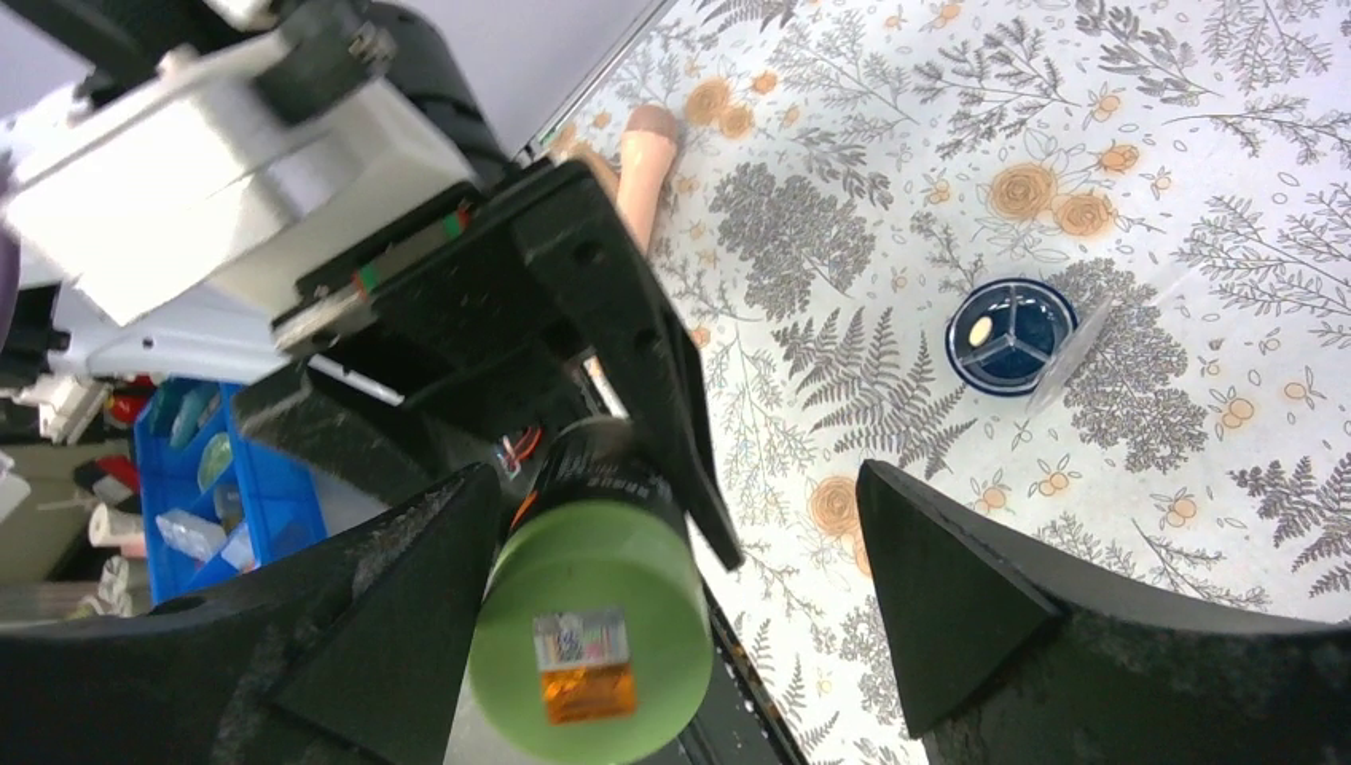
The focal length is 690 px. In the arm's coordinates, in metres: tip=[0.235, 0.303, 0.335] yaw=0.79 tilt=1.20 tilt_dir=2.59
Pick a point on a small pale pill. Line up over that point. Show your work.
Small pale pill: pixel (982, 325)
Going straight down, the gripper lands at: (966, 538)
Gap right in the image ≈ 0.026 m
Gap up in the image ≈ 0.129 m
Image right, in the arm's axes = (cos(yaw), sin(yaw)) = (cos(0.79), sin(0.79)) = (0.704, 0.710)
Image up, in the arm's axes = (-sin(yaw), cos(yaw)) = (-0.710, 0.704)
Move = gap right × image right + gap up × image up = 0.026 × (0.704, 0.710) + 0.129 × (-0.710, 0.704) = (-0.073, 0.109) m
Goal = tip + move = (0.235, 0.303) + (-0.073, 0.109) = (0.162, 0.412) m
Length of the move = √((-0.073)² + 0.109²) = 0.131 m
Already lined up (within 0.02 m)? 0.131 ≥ 0.02, so no
